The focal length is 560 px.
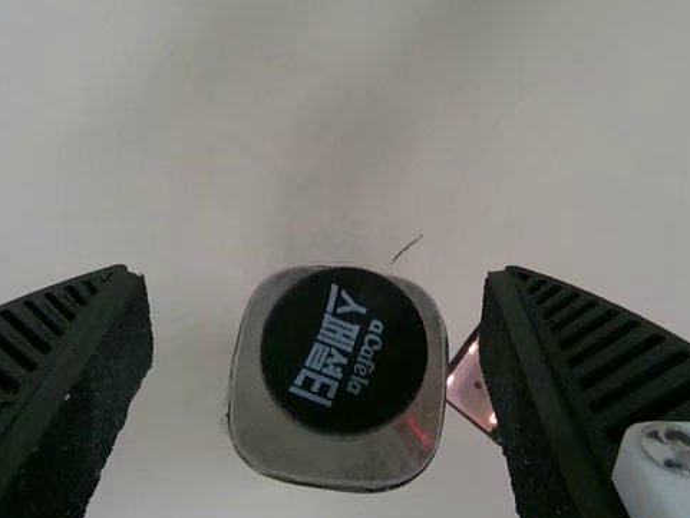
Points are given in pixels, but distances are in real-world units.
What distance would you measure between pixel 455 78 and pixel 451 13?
0.049 metres

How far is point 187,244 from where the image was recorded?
1.002 ft

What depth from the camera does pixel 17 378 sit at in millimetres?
85

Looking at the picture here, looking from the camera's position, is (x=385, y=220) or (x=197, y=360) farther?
(x=385, y=220)

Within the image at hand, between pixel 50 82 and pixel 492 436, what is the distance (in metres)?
0.320

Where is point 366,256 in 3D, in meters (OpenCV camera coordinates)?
(0.012, -0.002, 0.307)

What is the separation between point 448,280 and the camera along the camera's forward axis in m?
0.305

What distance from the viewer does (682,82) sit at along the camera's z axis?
346 millimetres

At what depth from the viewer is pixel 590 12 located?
0.359 m

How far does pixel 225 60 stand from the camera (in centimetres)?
33.8

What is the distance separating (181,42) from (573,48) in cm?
24.9

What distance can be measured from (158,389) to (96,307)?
193 mm

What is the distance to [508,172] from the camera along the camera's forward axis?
0.324m

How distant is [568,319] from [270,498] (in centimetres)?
21.4

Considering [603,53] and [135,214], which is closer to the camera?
[135,214]

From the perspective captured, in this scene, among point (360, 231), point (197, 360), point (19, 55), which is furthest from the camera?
point (19, 55)

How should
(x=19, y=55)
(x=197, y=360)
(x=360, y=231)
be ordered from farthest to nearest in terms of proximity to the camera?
1. (x=19, y=55)
2. (x=360, y=231)
3. (x=197, y=360)

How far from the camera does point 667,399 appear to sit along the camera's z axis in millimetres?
79

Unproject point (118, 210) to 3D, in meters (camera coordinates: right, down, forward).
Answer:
(-0.125, -0.027, 0.310)

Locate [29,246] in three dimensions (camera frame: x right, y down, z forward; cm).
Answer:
(-17.0, -0.7, 30.2)

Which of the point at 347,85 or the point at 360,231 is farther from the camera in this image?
the point at 347,85

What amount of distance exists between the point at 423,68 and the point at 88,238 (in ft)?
0.723

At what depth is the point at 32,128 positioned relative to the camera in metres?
0.321
